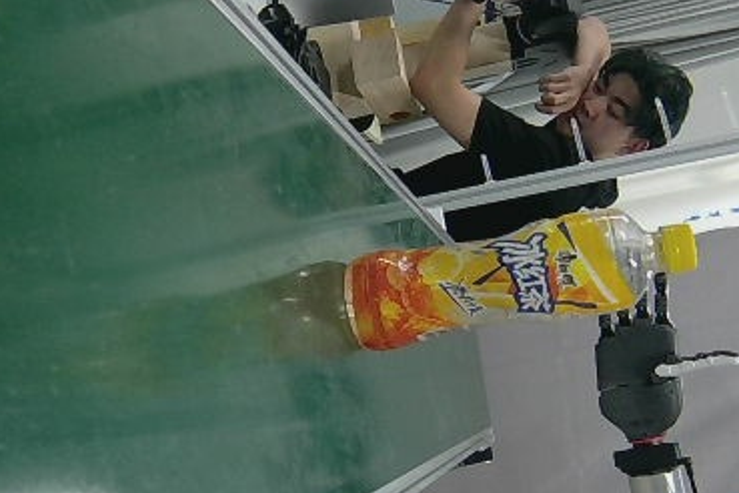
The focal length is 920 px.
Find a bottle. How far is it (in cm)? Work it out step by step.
Position in the image: (579, 263)
Edges: (514, 232), (528, 315)
Apparent size = √((528 - 514)² + (315 - 232)²) = 84 px
Physical size ≈ 5.5 cm
Depth = focal length · physical size / apparent size = 920 · 5.5 / 84 = 60.2 cm
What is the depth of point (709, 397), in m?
1.559
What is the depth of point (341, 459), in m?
0.523
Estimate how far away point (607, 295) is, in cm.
58.4
